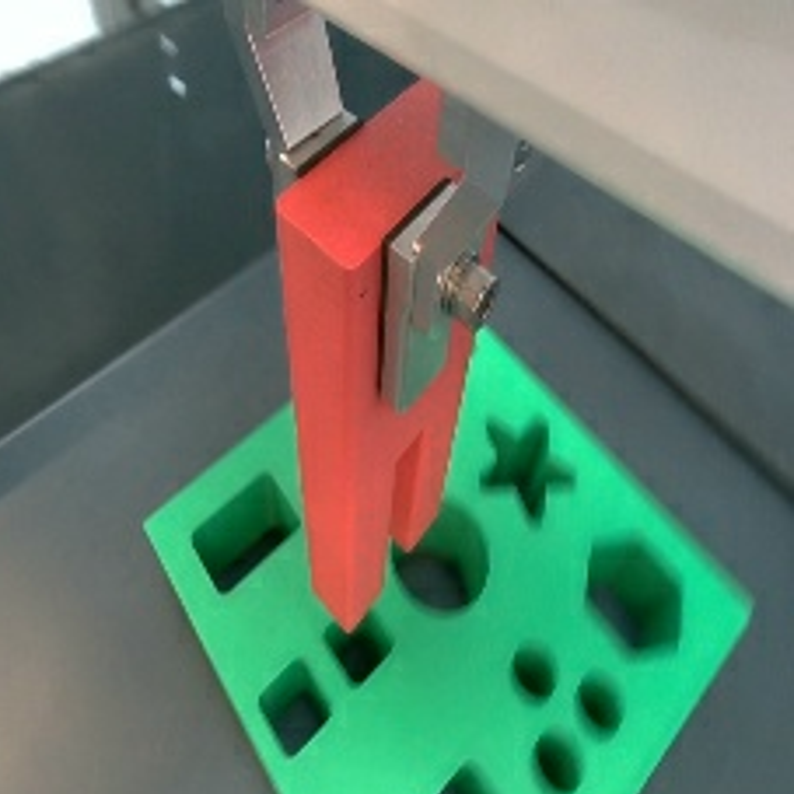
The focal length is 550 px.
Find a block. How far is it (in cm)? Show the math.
Position in the image: (578, 708)
Edge pixels: (253, 738), (675, 527)
Size in the image = sqrt((675 - 253)^2 + (738 - 527)^2) = 472 px
Actual size ≈ 24.1 cm
Distance = focal length * actual size / size in the image = 550 * 24.1 / 472 = 28.1 cm
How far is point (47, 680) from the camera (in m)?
0.31
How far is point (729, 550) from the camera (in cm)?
34.9
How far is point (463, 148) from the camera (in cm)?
11.9
